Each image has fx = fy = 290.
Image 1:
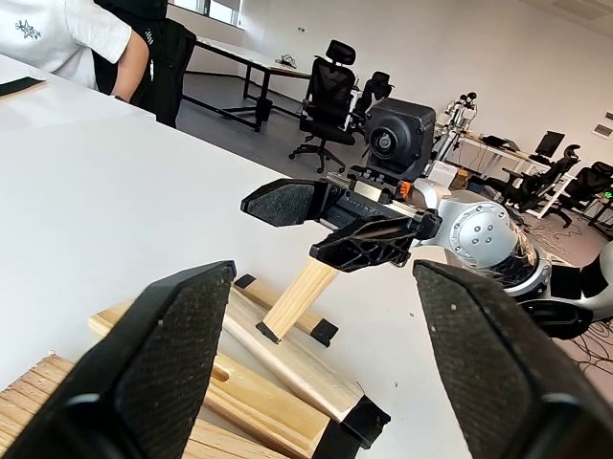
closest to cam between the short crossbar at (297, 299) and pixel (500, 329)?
Pixel (500, 329)
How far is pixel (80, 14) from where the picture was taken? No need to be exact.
79 centimetres
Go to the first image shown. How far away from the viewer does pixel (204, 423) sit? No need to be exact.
20 centimetres
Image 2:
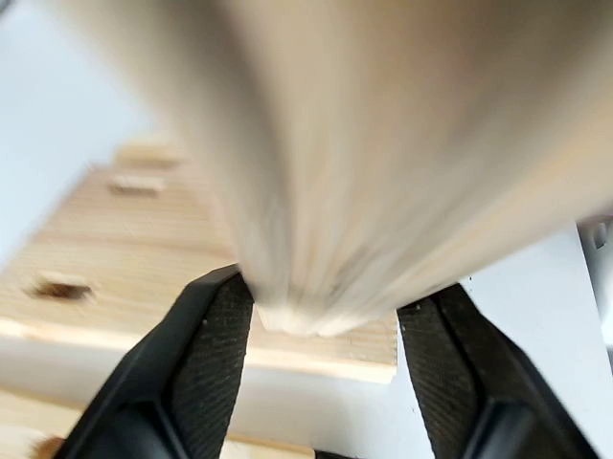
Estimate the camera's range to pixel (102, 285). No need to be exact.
16 centimetres
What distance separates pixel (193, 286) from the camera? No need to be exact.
7 centimetres
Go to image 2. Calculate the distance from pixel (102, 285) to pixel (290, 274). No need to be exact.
15 centimetres
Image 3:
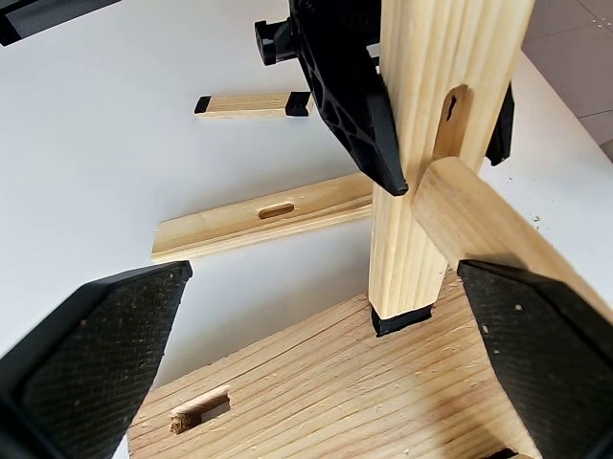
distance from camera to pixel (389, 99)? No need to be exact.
9 centimetres
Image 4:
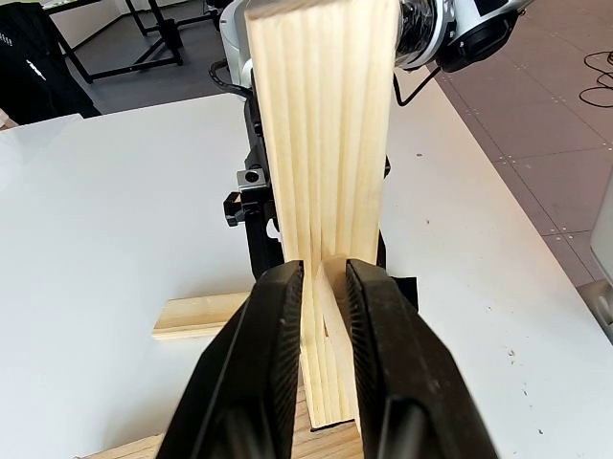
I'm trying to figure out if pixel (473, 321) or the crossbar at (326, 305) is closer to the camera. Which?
The crossbar at (326, 305)
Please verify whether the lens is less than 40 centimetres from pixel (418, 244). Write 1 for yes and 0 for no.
1
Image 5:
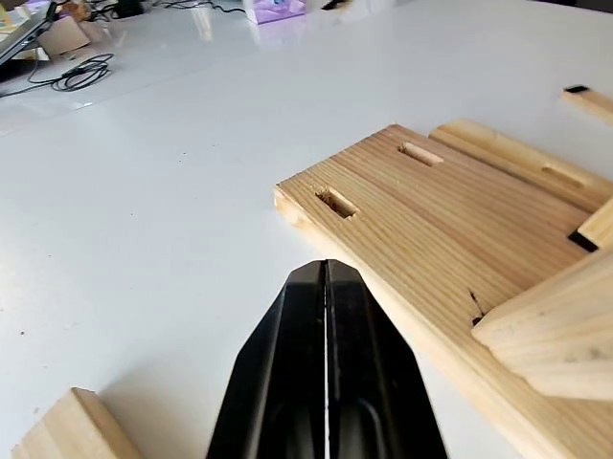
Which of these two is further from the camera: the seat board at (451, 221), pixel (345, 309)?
The seat board at (451, 221)
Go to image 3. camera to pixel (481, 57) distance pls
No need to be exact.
8 centimetres
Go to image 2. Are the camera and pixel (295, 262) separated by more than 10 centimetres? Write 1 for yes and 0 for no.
0
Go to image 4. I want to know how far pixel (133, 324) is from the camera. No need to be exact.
29 centimetres
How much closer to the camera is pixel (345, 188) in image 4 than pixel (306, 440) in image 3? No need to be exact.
6 centimetres
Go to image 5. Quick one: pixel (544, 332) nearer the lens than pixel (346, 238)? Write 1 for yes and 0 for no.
1
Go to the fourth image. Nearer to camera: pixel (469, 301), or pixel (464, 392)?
Pixel (464, 392)
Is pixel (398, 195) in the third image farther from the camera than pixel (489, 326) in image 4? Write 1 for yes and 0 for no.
0
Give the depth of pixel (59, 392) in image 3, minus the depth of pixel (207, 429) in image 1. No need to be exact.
-15 centimetres
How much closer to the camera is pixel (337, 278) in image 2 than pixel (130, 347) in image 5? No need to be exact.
11 centimetres
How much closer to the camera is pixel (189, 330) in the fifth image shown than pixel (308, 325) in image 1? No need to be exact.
14 centimetres
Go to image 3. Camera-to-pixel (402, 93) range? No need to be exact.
8 centimetres
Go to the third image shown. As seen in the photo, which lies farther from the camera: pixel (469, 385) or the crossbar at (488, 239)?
Pixel (469, 385)
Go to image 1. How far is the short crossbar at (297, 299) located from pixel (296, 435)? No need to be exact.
10 centimetres
